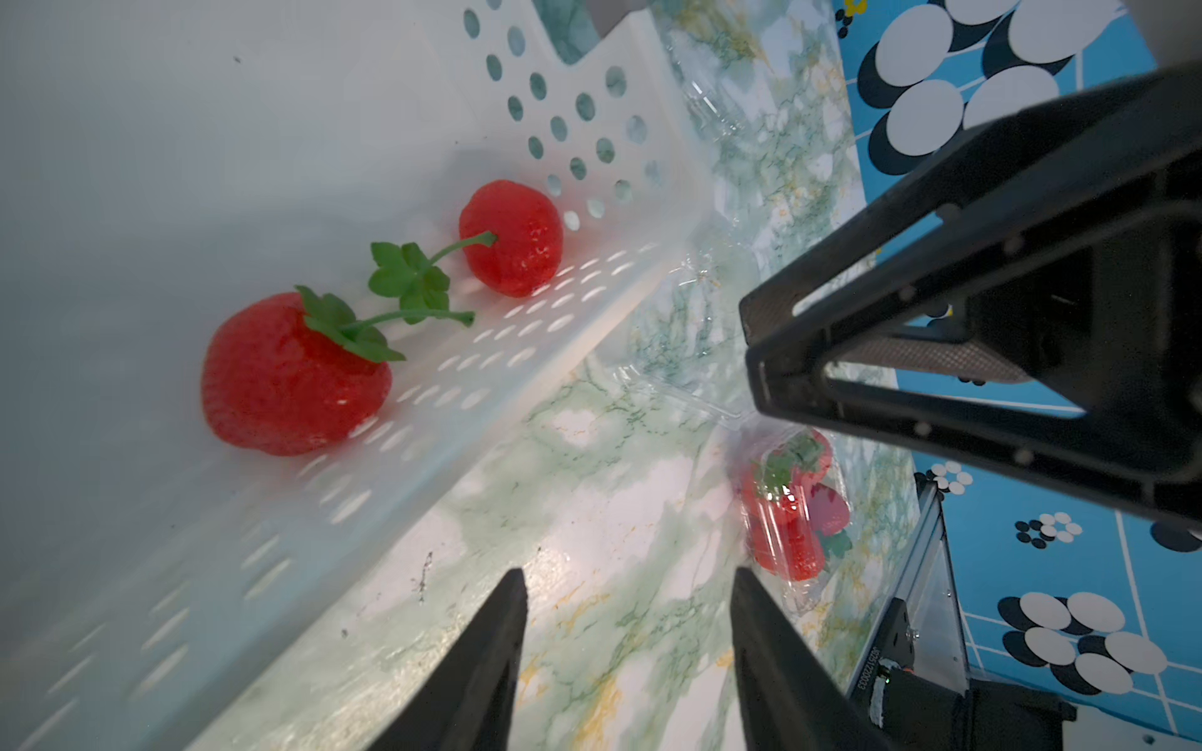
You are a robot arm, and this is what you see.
The distance between the lens and the white basket is 12.0 cm.
The strawberry seen at (507, 209) has a width of 4.0 cm.
In the real scene, the white basket seen at (227, 139) and the strawberry seen at (507, 209) are separated by 8.0 cm, point to point.
From where the picture was taken, the strawberry seen at (507, 209) is about 15.4 cm away.
